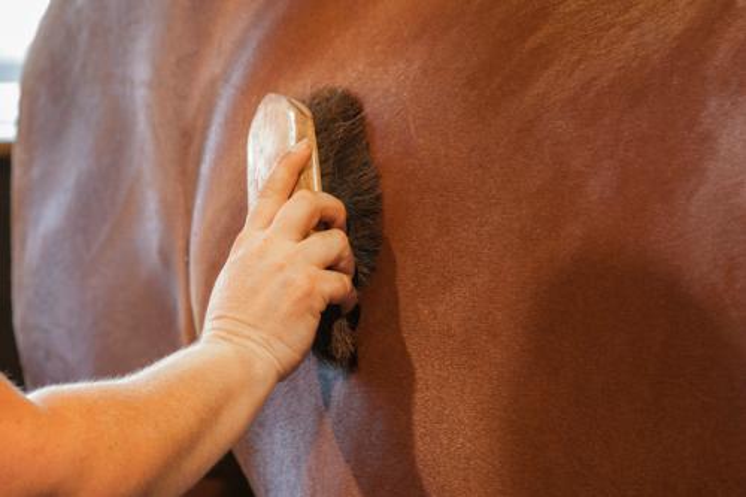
The grooming brush at (326,175) lies at a distance from the surface at (637,357) of about 28.2 centimetres.
Measured in 3D, the distance from the surface at (633,276) to the surface at (527,287) is 7.8 centimetres.
Measured from the camera, the surface at (637,357) is 84.9 centimetres away.
For the surface at (393,266) versus the surface at (633,276), closer to the camera is the surface at (633,276).
